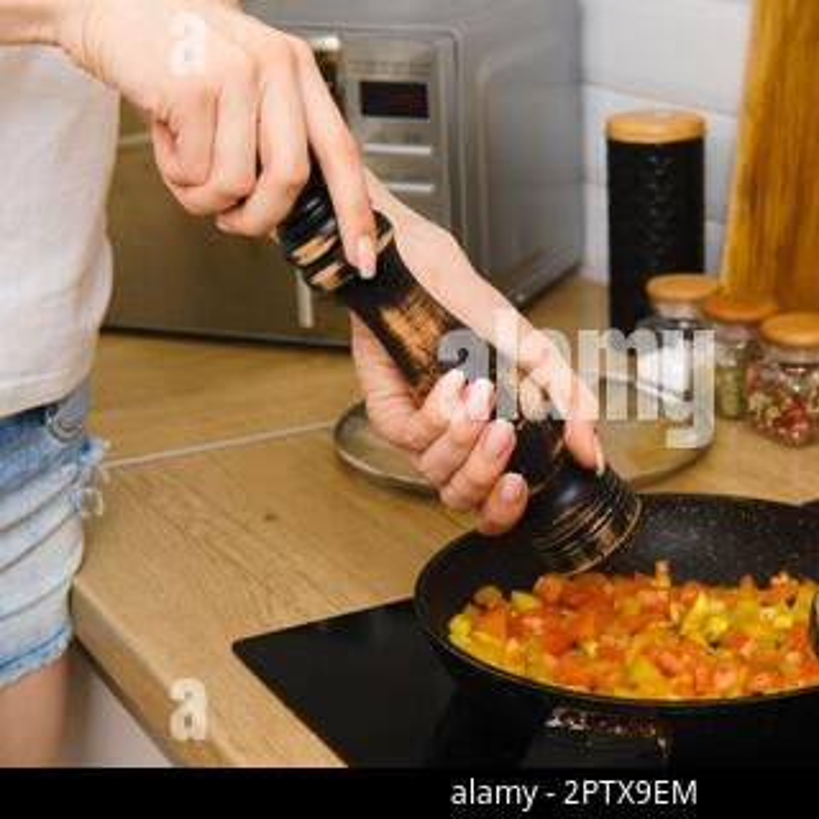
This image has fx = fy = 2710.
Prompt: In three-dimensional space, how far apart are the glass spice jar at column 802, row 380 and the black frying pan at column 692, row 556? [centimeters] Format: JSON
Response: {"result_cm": 23}

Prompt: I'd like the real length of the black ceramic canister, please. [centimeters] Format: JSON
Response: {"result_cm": 16}

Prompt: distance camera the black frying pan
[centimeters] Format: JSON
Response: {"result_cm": 160}

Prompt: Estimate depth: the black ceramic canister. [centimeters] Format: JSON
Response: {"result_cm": 196}

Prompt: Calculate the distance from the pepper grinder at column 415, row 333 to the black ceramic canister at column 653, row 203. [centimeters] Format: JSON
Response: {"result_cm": 61}

